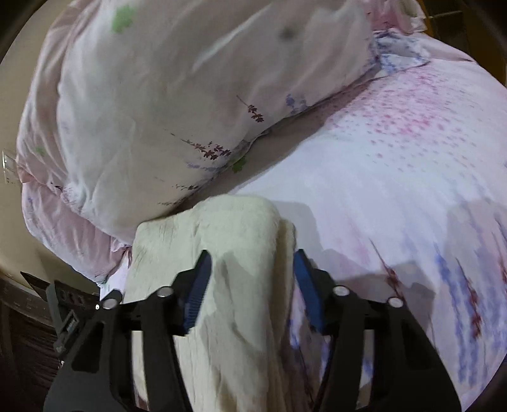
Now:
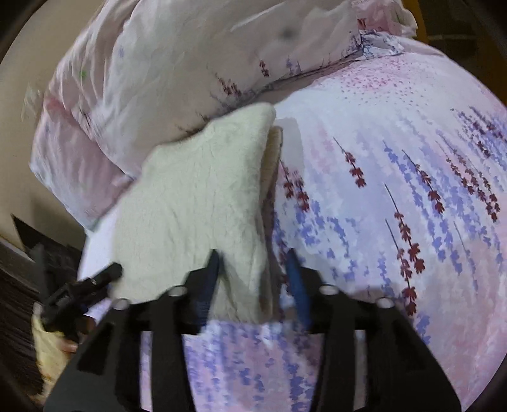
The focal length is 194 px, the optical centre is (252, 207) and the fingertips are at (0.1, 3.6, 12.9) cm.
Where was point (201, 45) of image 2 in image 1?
[154, 107]
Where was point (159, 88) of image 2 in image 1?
[122, 169]
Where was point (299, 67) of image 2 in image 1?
[305, 103]
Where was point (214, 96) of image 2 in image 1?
[195, 165]
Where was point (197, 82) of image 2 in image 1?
[166, 156]
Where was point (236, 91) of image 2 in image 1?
[223, 152]
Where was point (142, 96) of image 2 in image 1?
[106, 180]
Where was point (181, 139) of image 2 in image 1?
[169, 214]
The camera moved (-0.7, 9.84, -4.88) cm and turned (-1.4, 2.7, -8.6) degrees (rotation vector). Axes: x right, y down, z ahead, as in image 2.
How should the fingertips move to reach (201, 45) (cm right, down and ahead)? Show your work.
In image 1: (154, 107)
Lens distortion: too large to triangulate
Estimated depth ≈ 16.0 cm
Right of the camera ≈ -5.9 cm
Down from the camera ≈ -18.8 cm
Offset = (right, down, depth) - fingertips = (-5.9, -18.8, 16.0) - (0.1, 3.6, 12.9) = (-6.0, -22.4, 3.1) cm
Is that point where the fingertips would close? no
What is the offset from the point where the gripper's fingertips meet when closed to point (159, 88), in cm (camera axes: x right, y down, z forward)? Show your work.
In image 1: (122, 169)
Lens distortion: too large to triangulate
Estimated depth ≈ 20.4 cm
Right of the camera ≈ -12.7 cm
Down from the camera ≈ -16.1 cm
Offset = (right, down, depth) - fingertips = (-12.7, -16.1, 20.4) - (0.1, 3.6, 12.9) = (-12.8, -19.7, 7.5) cm
Is that point where the fingertips would close? no
